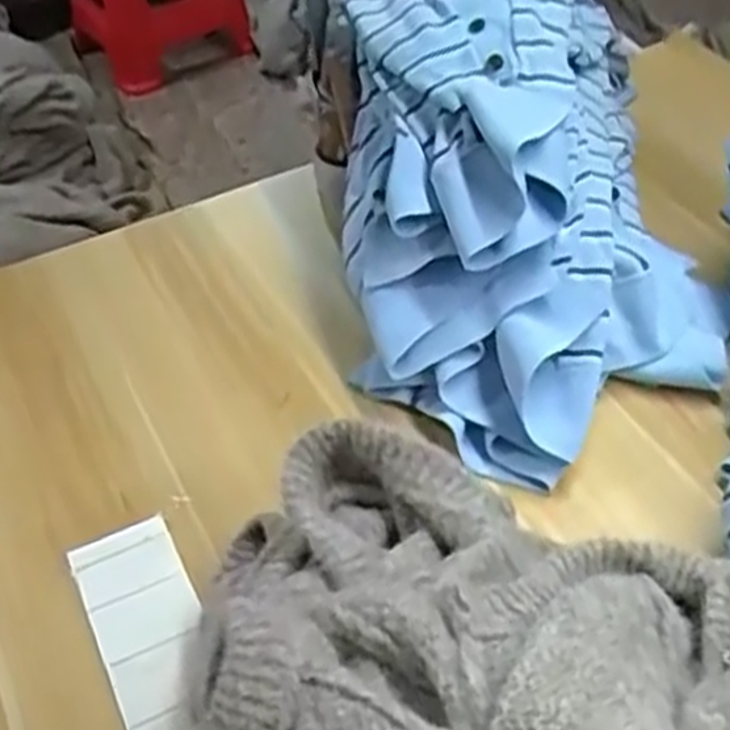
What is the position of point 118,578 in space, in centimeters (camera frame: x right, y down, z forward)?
(-18.3, 15.9, 76.4)

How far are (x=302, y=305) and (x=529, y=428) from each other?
373 mm

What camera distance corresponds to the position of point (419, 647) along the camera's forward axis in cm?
50.3

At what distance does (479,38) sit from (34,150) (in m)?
1.508

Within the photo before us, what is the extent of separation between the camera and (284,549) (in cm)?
67.1

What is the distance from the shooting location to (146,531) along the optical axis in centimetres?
79.0

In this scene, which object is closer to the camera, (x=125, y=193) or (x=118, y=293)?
(x=118, y=293)

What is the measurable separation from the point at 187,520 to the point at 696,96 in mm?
879

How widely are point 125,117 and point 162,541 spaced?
196.1cm

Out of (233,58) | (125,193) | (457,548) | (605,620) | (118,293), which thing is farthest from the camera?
(233,58)

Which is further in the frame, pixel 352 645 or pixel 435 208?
pixel 435 208

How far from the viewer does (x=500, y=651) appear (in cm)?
49.4

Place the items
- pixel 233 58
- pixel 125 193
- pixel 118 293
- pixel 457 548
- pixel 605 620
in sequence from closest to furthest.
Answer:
1. pixel 605 620
2. pixel 457 548
3. pixel 118 293
4. pixel 125 193
5. pixel 233 58

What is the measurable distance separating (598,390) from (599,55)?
0.380m

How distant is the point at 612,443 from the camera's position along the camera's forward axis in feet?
2.754

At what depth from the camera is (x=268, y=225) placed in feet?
3.515

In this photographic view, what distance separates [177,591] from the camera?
29.37 inches

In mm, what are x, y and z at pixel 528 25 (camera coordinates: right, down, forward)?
(141, -293, 877)

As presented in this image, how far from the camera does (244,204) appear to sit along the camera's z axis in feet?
3.534

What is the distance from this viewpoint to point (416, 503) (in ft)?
2.106

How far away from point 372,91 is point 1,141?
1397mm

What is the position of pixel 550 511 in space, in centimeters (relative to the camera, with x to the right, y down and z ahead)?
(13.9, 11.0, 76.4)

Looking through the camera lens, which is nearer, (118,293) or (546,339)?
(546,339)
